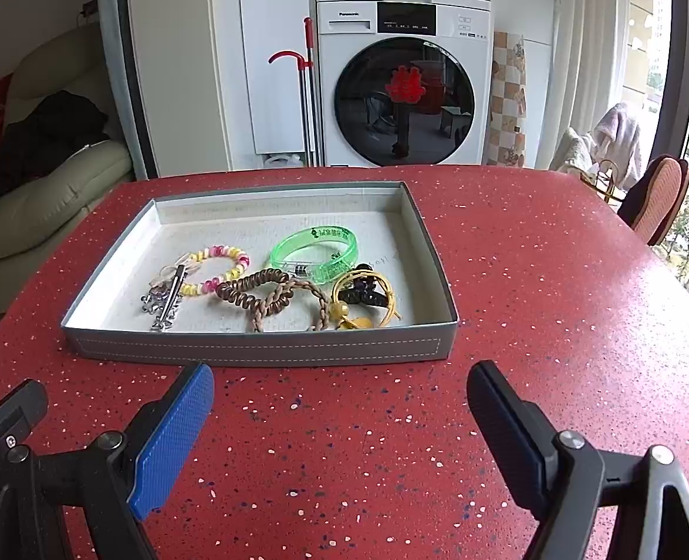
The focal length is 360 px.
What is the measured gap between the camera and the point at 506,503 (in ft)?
0.51

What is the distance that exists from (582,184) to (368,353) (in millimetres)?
476

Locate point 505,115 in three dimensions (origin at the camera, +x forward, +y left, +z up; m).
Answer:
(1.170, -0.614, 0.618)

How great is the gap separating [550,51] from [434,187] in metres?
1.26

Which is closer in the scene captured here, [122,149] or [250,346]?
[250,346]

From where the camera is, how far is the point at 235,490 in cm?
16.8

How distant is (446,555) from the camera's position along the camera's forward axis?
0.450 feet

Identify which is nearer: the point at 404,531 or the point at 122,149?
the point at 404,531

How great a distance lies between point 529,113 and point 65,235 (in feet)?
5.59

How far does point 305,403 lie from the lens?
8.44 inches

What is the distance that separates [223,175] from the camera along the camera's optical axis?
50.4 cm

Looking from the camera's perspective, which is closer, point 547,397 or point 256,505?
point 256,505

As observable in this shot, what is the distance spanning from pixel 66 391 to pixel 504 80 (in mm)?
1452

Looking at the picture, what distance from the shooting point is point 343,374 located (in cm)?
23.1

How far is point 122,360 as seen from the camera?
23.2cm

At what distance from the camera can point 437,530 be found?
148mm

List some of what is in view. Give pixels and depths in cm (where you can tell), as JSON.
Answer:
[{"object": "chair", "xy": [659, 198]}, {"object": "green bangle", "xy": [316, 248]}, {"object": "red speckled table", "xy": [348, 456], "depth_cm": 18.6}, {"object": "braided tie", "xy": [322, 309]}, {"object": "grey tray", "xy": [260, 347], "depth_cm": 21.9}, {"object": "silver clip", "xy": [166, 300], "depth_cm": 26.9}]

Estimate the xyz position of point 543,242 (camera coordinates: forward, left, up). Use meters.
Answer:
(0.345, -0.214, 0.039)
